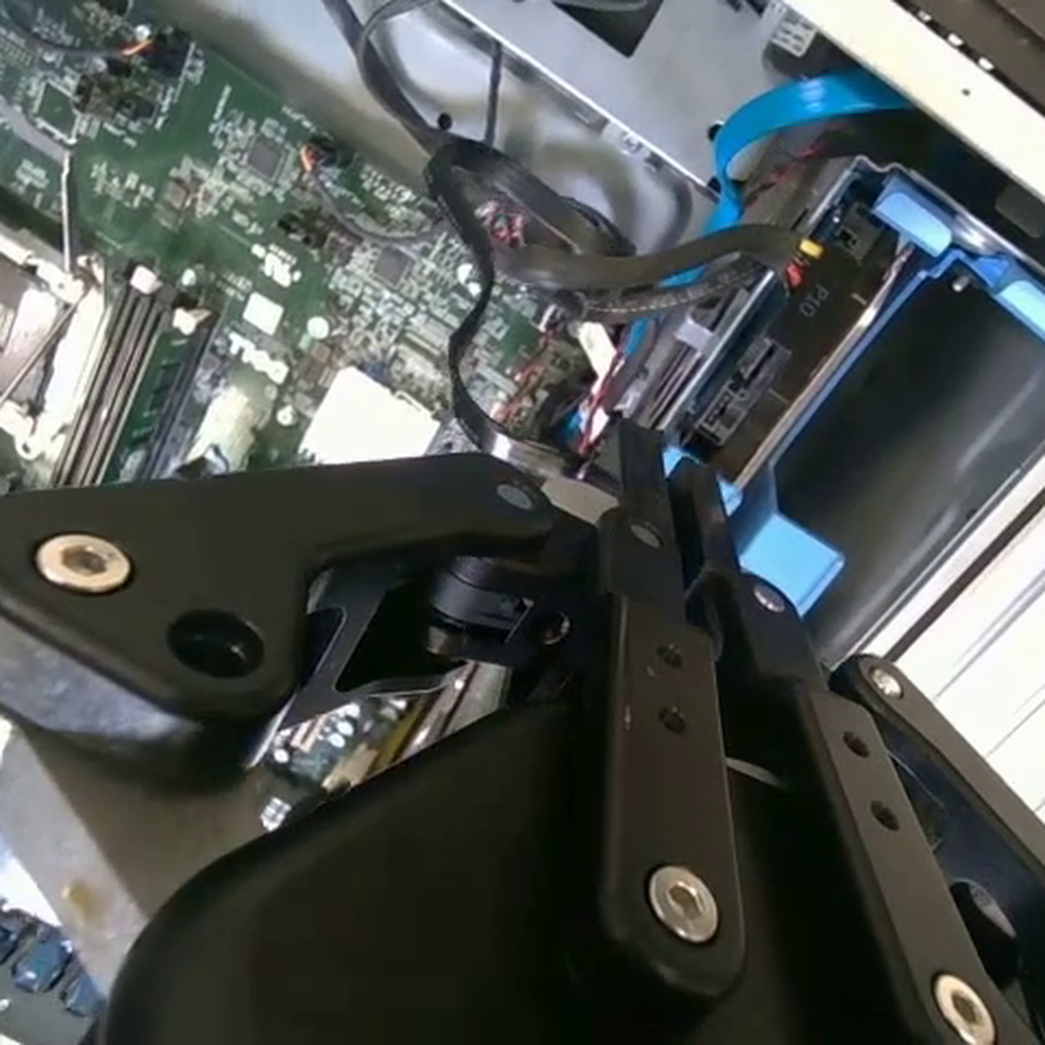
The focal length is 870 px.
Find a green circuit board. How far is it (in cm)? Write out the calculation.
Location: (190, 194)
Edge pixels: (202, 46), (202, 436)
Span in pixels = 436 - 46 = 390 px
True span ~ 15.0 cm
Distance = focal length * true span / span in pixels = 870 * 15.0 / 390 = 33.5 cm
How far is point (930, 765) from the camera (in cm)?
10.7
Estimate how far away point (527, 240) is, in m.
0.315
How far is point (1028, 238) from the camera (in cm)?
17.6
